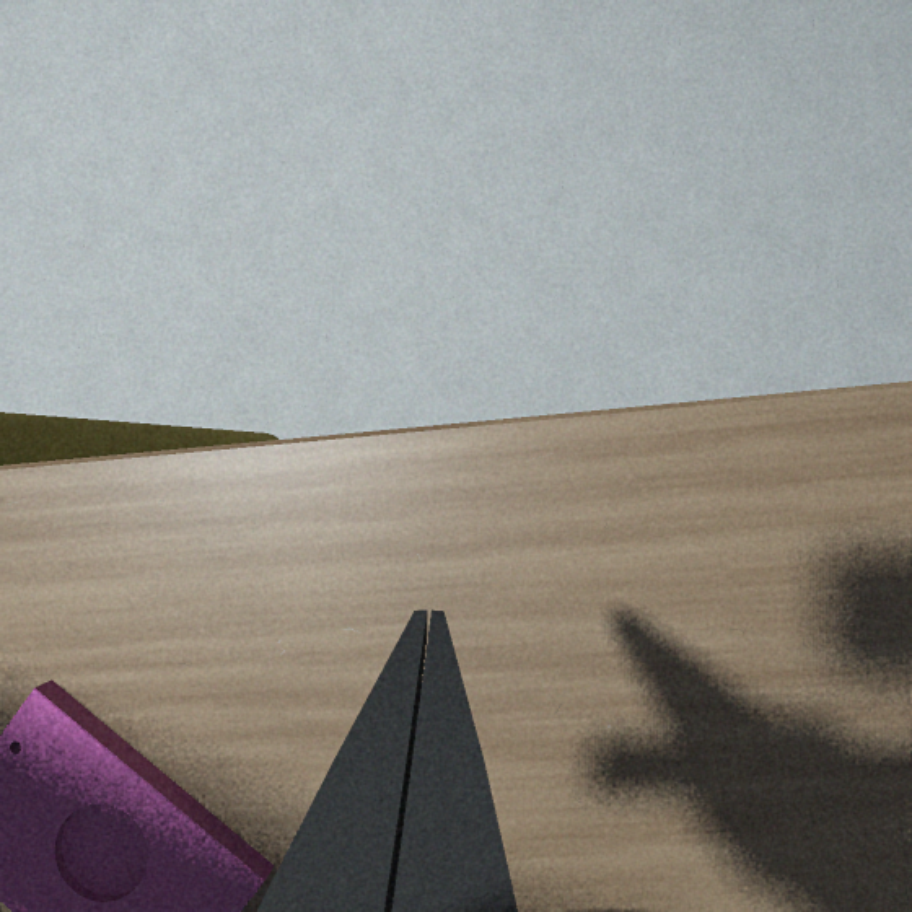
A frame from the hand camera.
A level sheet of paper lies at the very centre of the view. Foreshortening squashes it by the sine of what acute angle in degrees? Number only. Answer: 84
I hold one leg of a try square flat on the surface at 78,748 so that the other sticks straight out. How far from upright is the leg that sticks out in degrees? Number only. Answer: 0
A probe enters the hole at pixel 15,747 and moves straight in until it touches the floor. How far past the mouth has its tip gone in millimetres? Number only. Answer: 4
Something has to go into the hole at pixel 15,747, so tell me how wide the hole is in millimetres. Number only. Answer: 5
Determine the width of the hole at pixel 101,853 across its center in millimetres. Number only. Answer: 39
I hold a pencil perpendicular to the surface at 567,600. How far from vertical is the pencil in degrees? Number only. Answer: 0
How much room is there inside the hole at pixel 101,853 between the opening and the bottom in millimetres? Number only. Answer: 4
